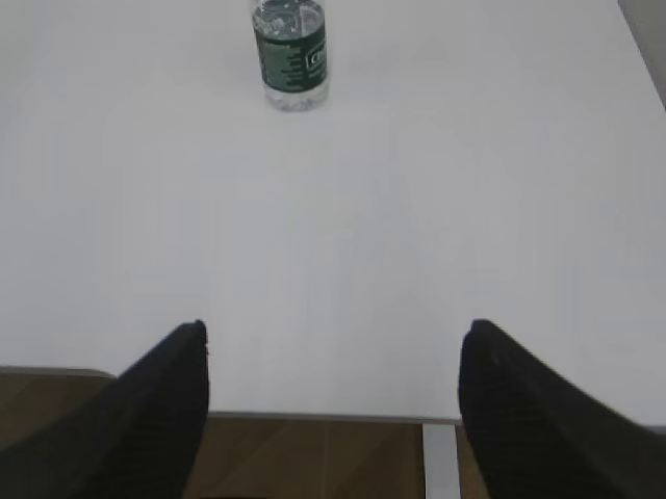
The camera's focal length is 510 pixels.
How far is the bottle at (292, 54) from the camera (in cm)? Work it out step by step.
Real span ≈ 5.7 cm
Edges: (258, 56), (327, 53)
Span in the image = √((327 - 258)² + (56 - 53)²) = 69 px
Depth = focal length × real span / span in the image = 510 × 5.7 / 69 = 42.1 cm
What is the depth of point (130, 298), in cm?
37.6
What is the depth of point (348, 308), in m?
0.37
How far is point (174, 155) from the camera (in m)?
0.46
